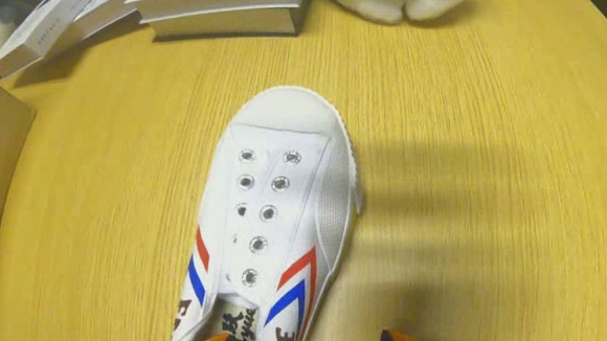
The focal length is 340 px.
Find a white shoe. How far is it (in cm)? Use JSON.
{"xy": [268, 232], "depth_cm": 16.9}
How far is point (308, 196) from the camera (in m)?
0.174
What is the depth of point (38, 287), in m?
0.237
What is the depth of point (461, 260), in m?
0.200
